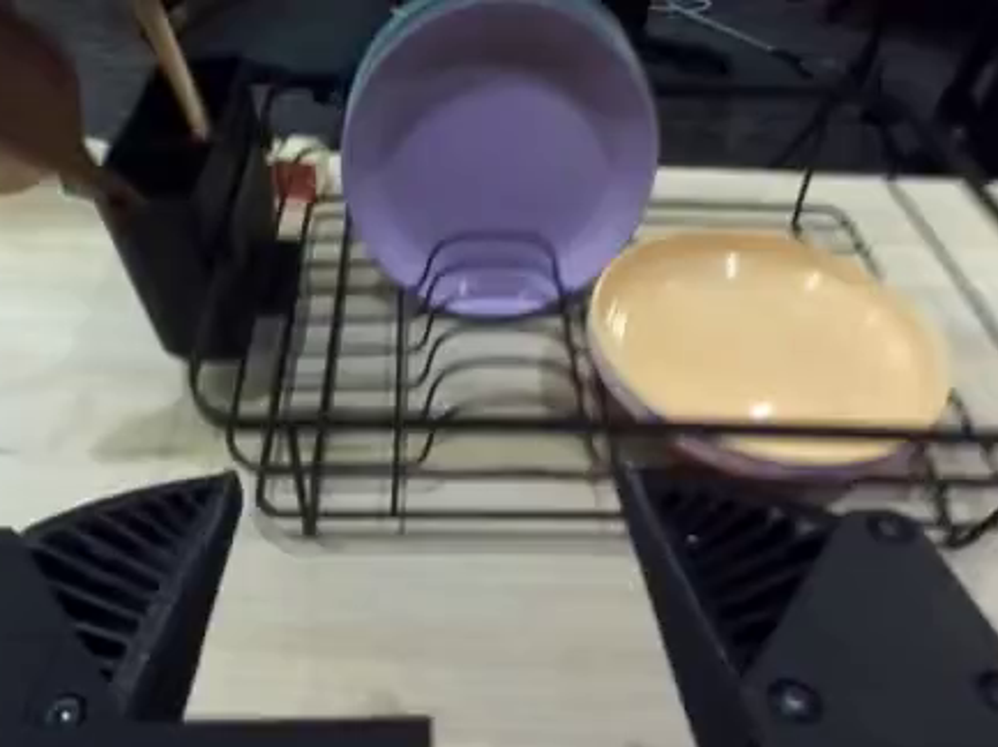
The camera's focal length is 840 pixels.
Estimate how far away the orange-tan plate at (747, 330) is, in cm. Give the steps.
Real size: about 17.9 cm
Edge pixels: (588, 321), (936, 334)
Size in the image = sqrt((936 - 588)^2 + (334 - 321)^2) = 348 px
Distance from the camera = focal length * real size / size in the image = 840 * 17.9 / 348 = 43.2 cm
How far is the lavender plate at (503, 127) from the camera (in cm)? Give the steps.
Real size: about 17.4 cm
Edge pixels: (344, 157), (655, 157)
Size in the image = 655 - 344 = 311 px
Distance from the camera = focal length * real size / size in the image = 840 * 17.4 / 311 = 47.0 cm
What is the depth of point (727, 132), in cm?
262.0
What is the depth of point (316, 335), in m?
0.51
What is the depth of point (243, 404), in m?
0.46
